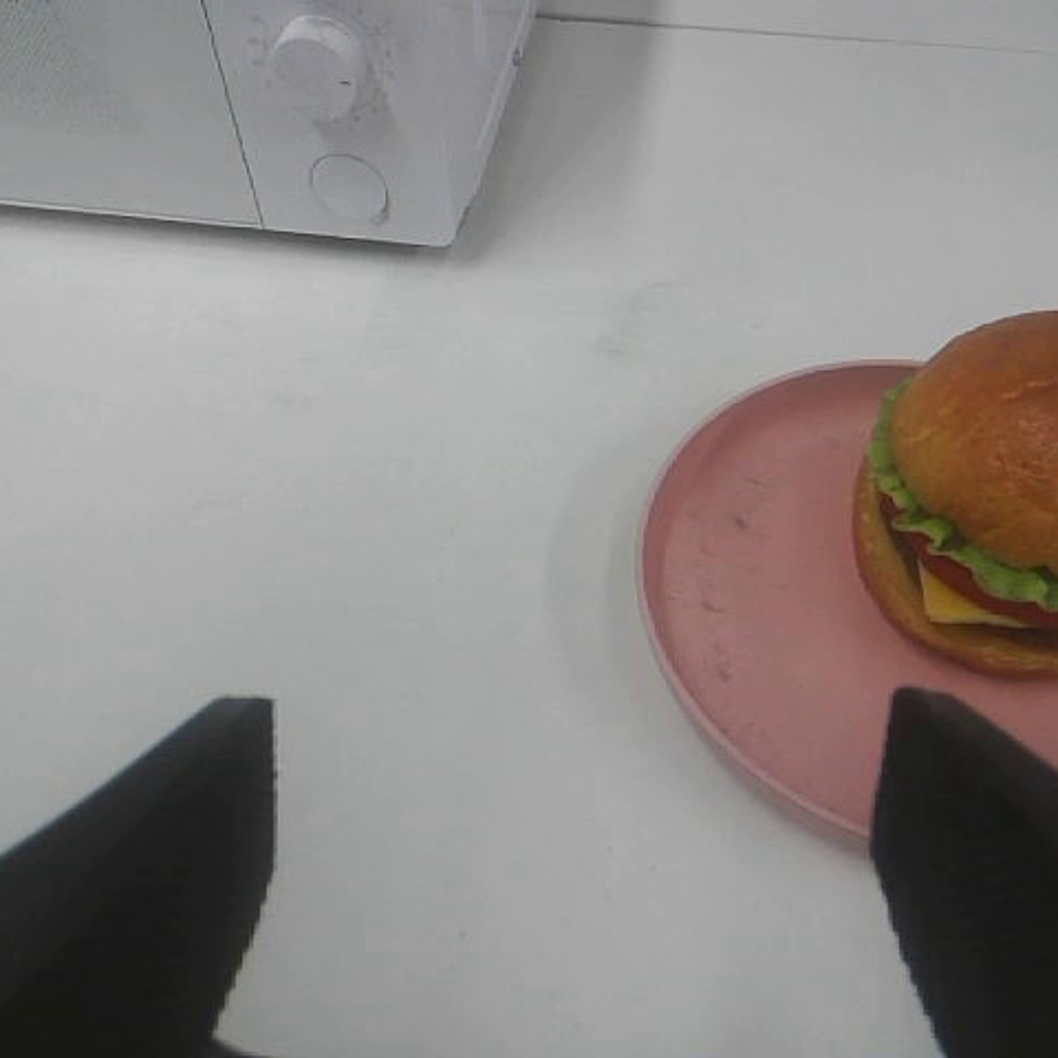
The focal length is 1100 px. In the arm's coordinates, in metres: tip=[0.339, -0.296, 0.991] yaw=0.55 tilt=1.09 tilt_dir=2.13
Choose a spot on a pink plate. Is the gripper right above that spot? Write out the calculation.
Pink plate: at (776, 640)
Where the gripper would land: below the picture
Offset right in the picture ≈ 0.077 m
Offset up in the picture ≈ 0.168 m
Picture right, in the arm's axes = (cos(yaw), sin(yaw)) = (cos(0.55), sin(0.55)) = (0.853, 0.523)
Picture up, in the arm's axes = (-sin(yaw), cos(yaw)) = (-0.523, 0.853)
Move = offset right * picture right + offset up * picture up = 0.077 * (0.853, 0.523) + 0.168 * (-0.523, 0.853) = (-0.022, 0.184) m
New position = tip + move = (0.339, -0.296) + (-0.022, 0.184) = (0.317, -0.112) m
Length of the move = sqrt((-0.022)^2 + 0.184^2) = 0.185 m
Lined up (within 0.02 m)? 0.185 >= 0.02, so no
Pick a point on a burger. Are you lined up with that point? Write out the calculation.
Burger: at (1052, 488)
Where the gripper would land: below the picture
Offset right in the picture ≈ 0.149 m
Offset up in the picture ≈ 0.167 m
Picture right, in the arm's axes = (cos(yaw), sin(yaw)) = (cos(0.55), sin(0.55)) = (0.853, 0.523)
Picture up, in the arm's axes = (-sin(yaw), cos(yaw)) = (-0.523, 0.853)
Move = offset right * picture right + offset up * picture up = 0.149 * (0.853, 0.523) + 0.167 * (-0.523, 0.853) = (0.040, 0.220) m
New position = tip + move = (0.339, -0.296) + (0.040, 0.220) = (0.379, -0.076) m
Length of the move = sqrt(0.040^2 + 0.220^2) = 0.224 m
Lined up (within 0.02 m)? 0.224 >= 0.02, so no
